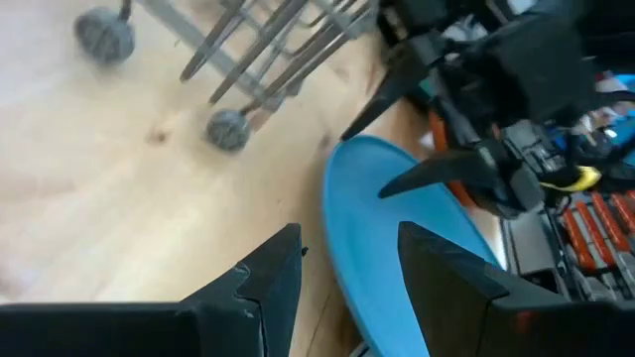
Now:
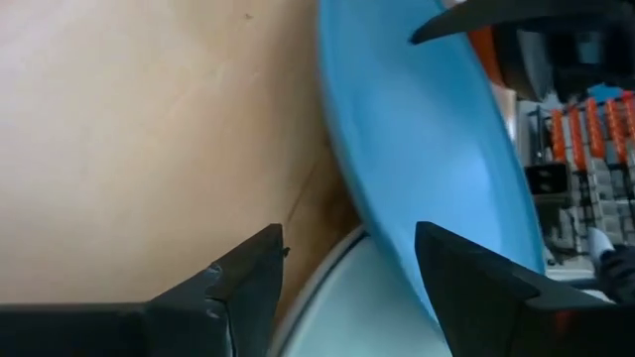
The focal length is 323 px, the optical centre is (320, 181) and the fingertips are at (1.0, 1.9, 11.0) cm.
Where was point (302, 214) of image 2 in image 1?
[321, 334]
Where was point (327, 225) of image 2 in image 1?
[341, 343]
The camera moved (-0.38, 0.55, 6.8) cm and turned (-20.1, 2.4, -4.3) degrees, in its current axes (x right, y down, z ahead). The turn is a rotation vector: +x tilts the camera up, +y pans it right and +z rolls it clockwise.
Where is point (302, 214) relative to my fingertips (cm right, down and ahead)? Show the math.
Match in image 1: (321, 334)
Lens distortion: small
Without the rotation = (321, 334) rotated by (20.1, -2.4, 4.3) degrees = (301, 210)
Parallax in y = 210 - 214 = -4 px, too small to triangulate
Depth ≈ 13.2 cm
Right of the camera = (x - centre x) * depth / focal length = (302 - 320) * 13.2 / 323 = -0.7 cm
Down from the camera = (y - centre y) * depth / focal length = (214 - 181) * 13.2 / 323 = 1.3 cm
Offset = (right, down, depth) - fingertips = (-0.7, 1.3, 13.2) - (1.0, 1.9, 11.0) = (-1.7, -0.6, 2.2) cm
Between the fingers? no
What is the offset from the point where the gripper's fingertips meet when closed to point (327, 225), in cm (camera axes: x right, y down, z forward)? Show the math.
Match in image 1: (341, 343)
Lens distortion: small
Without the rotation = (341, 343) rotated by (20.1, -2.4, 4.3) degrees = (319, 218)
Parallax in x = 319 - 327 = -8 px, too small to triangulate
Depth ≈ 14.2 cm
Right of the camera = (x - centre x) * depth / focal length = (327 - 320) * 14.2 / 323 = 0.3 cm
Down from the camera = (y - centre y) * depth / focal length = (225 - 181) * 14.2 / 323 = 1.9 cm
Offset = (right, down, depth) - fingertips = (0.3, 1.9, 14.2) - (1.0, 1.9, 11.0) = (-0.7, 0.0, 3.2) cm
Between the fingers? no
